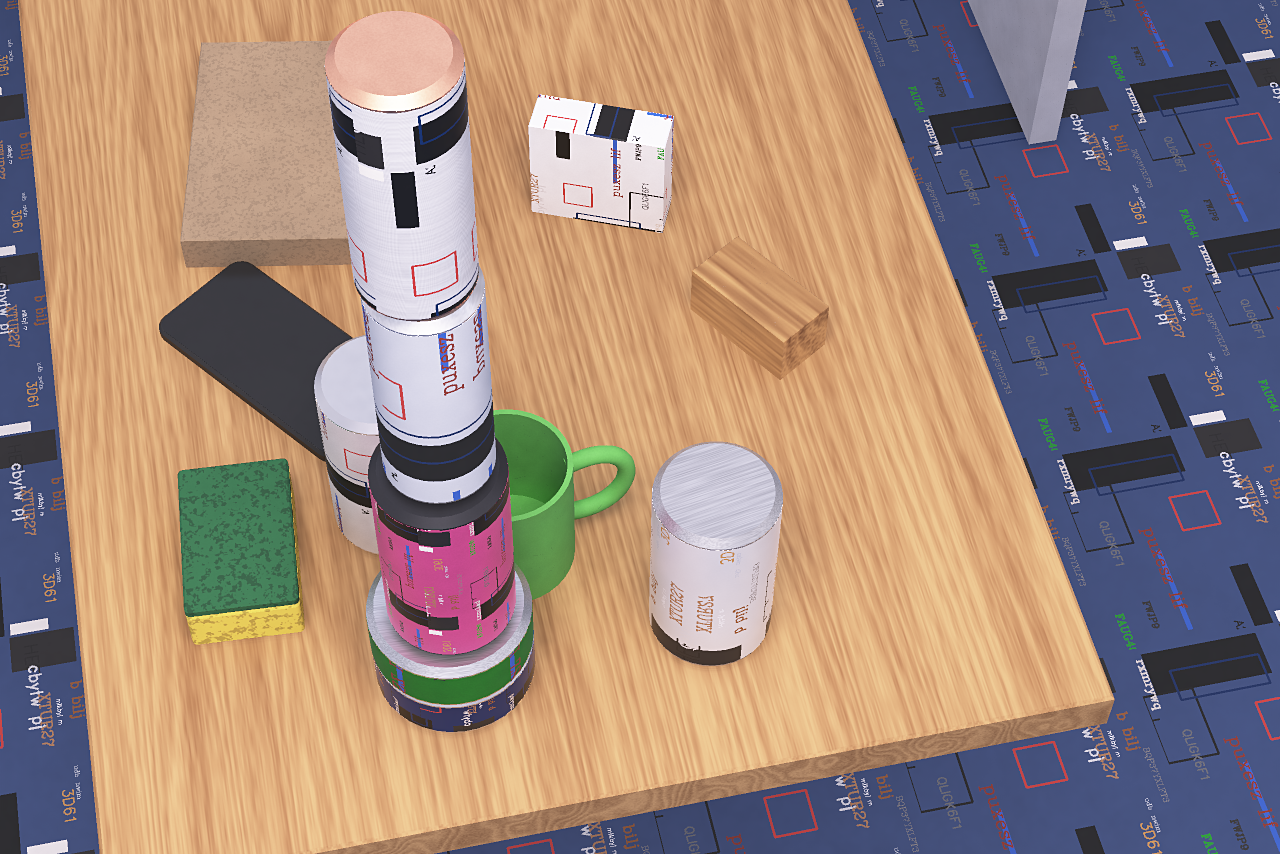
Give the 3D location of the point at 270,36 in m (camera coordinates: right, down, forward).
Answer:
(-0.240, -0.254, 1.556)

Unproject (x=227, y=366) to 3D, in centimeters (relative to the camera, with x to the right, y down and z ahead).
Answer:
(-23.9, -3.5, 138.7)

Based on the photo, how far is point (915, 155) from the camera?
271.3 centimetres

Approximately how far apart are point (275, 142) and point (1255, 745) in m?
1.24

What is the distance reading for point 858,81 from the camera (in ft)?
5.04

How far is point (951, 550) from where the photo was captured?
132.8 cm

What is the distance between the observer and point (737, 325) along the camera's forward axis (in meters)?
1.40

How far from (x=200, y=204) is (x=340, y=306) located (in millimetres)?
106

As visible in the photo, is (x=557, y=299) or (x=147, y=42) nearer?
(x=557, y=299)

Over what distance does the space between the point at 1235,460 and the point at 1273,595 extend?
16.4 cm

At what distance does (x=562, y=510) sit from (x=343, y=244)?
264mm

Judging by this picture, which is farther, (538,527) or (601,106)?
(601,106)

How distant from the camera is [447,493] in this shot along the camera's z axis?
1.10 m

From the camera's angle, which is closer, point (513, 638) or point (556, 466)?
point (513, 638)

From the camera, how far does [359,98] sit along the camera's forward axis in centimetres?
89.7

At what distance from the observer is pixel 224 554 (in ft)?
4.20

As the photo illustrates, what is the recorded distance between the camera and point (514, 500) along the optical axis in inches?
52.74
